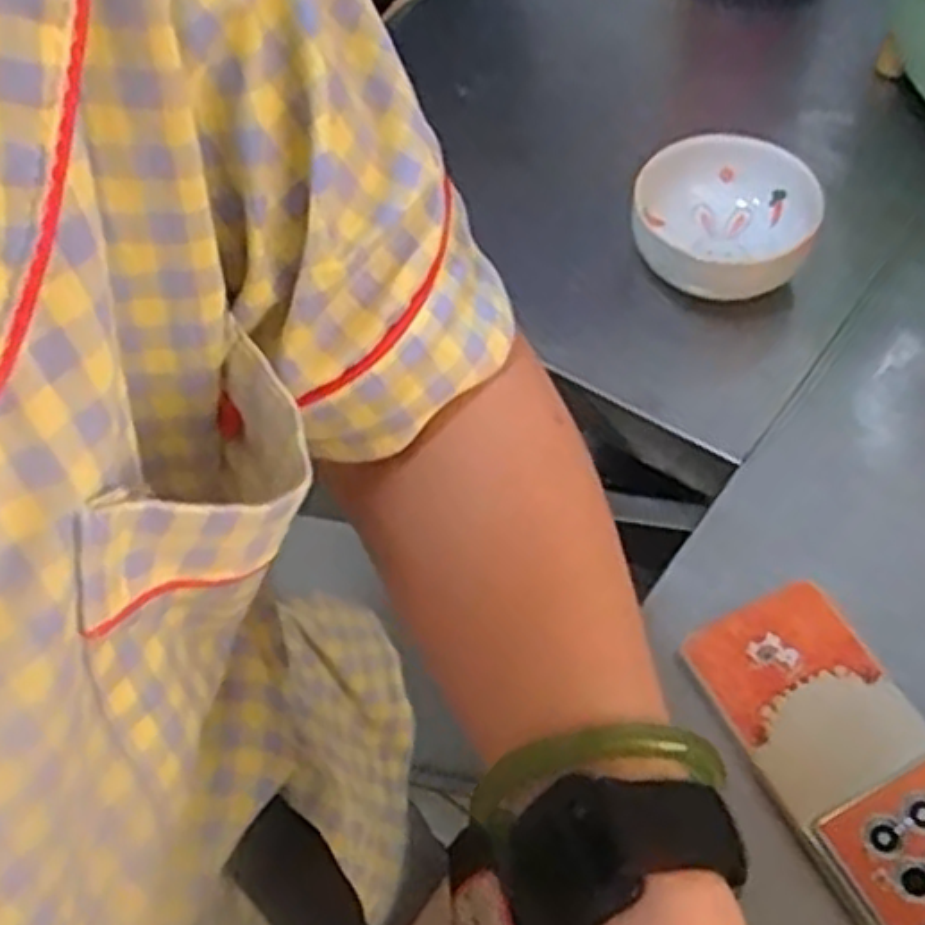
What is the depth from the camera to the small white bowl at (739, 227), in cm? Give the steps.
Edge pixels: (630, 215), (825, 215)
True span parallel to the image plane ≈ 10.8 cm
Apparent span = 825 − 630 = 195 px
Focal length ≈ 1080 px
Distance = focal length × true span / apparent span = 1080 × 10.8 / 195 = 59.8 cm
